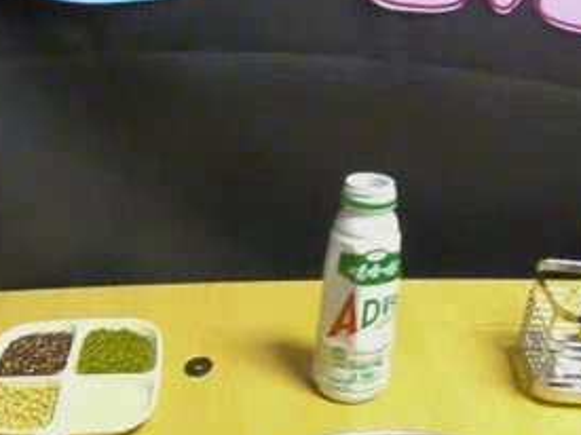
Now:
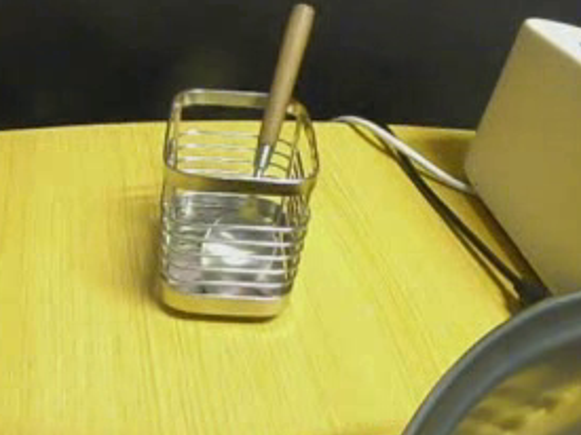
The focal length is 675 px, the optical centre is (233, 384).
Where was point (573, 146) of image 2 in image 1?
out of view
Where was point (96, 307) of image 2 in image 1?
[487, 397]
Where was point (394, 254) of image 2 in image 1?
out of view
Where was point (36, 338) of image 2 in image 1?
[464, 415]
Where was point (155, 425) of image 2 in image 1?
out of view
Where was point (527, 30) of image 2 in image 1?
out of view
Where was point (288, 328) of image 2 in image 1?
out of view
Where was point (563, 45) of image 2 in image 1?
out of view
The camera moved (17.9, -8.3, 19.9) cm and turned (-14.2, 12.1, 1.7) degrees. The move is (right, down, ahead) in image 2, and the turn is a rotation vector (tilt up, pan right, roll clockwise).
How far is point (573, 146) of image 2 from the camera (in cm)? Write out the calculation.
Match in image 1: out of view, so can't triangulate
Depth ≈ 36.0 cm
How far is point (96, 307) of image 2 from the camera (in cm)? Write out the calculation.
Match in image 1: (487, 397)
Lens distortion: too large to triangulate
Depth ≈ 37.2 cm
